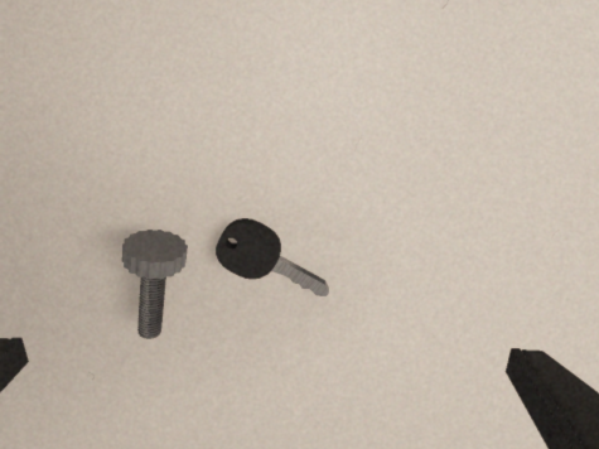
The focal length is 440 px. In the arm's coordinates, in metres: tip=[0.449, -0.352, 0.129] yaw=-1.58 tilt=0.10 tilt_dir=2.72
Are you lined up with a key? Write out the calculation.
Key: at (261, 255)
Going straight down, the gripper lands at: (293, 235)
Error right in the image ~ -0.010 m
Error up in the image ~ -0.006 m
Image right, in the arm's axes = (cos(yaw), sin(yaw)) = (cos(-1.58), sin(-1.58)) = (-0.009, -1.000)
Image up, in the arm's axes = (-sin(yaw), cos(yaw)) = (1.000, -0.009)
Move = error right * image right + error up * image up = -0.010 * (-0.009, -1.000) + (-0.006) * (1.000, -0.009) = (-0.006, 0.010) m
Goal = tip + move = (0.449, -0.352) + (-0.006, 0.010) = (0.443, -0.342) m
Length of the move = sqrt((-0.006)**2 + 0.010**2) = 0.012 m
Lined up (within 0.02 m)? 0.012 < 0.02, so yes
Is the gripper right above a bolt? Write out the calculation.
Bolt: at (153, 262)
Going straight down, the gripper lands at: (293, 235)
Error right in the image ~ -0.039 m
Error up in the image ~ 0.000 m
Image right, in the arm's axes = (cos(yaw), sin(yaw)) = (cos(-1.58), sin(-1.58)) = (-0.009, -1.000)
Image up, in the arm's axes = (-sin(yaw), cos(yaw)) = (1.000, -0.009)
Move = error right * image right + error up * image up = -0.039 * (-0.009, -1.000) + 0.000 * (1.000, -0.009) = (0.000, 0.039) m
Goal = tip + move = (0.449, -0.352) + (0.000, 0.039) = (0.449, -0.313) m
Length of the move = sqrt(0.000**2 + 0.039**2) = 0.039 m
Lined up (within 0.02 m)? 0.039 >= 0.02, so no
